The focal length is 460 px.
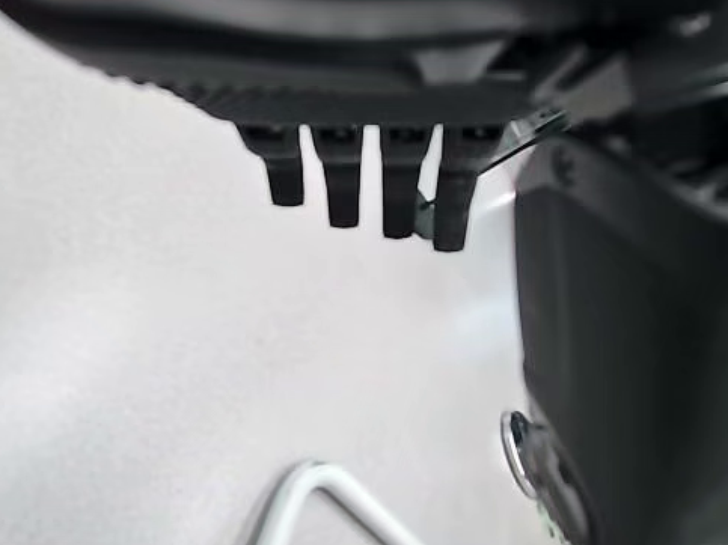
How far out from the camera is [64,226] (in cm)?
61.7

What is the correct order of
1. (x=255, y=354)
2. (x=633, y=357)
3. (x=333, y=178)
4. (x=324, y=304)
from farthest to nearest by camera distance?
(x=324, y=304) > (x=255, y=354) > (x=333, y=178) > (x=633, y=357)

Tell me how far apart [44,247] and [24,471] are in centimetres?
26.8

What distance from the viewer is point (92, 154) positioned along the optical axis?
2.268ft

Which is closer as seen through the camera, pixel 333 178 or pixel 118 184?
pixel 333 178

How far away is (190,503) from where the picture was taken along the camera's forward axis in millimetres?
610

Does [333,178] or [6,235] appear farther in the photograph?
[6,235]

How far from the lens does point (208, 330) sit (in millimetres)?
738

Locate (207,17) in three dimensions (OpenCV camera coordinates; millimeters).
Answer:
(-19, -31, 55)

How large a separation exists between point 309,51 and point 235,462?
72.3 cm

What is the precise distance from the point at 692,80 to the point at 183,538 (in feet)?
2.268

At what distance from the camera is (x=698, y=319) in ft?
0.154

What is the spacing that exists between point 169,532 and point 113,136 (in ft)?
1.919

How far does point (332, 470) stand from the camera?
77.8 centimetres

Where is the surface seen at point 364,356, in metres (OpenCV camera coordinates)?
(0.000, 0.186, 1.042)

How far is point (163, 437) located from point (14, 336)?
0.709 ft

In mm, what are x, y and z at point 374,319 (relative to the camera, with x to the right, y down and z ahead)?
(26, 114, 1136)

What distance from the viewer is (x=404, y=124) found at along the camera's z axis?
0.089m

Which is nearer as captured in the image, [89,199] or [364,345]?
[89,199]

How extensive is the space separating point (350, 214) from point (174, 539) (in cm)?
56.9

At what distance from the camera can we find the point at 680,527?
0.057 metres

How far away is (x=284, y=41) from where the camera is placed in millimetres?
59

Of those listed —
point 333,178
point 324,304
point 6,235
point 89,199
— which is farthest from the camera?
point 324,304
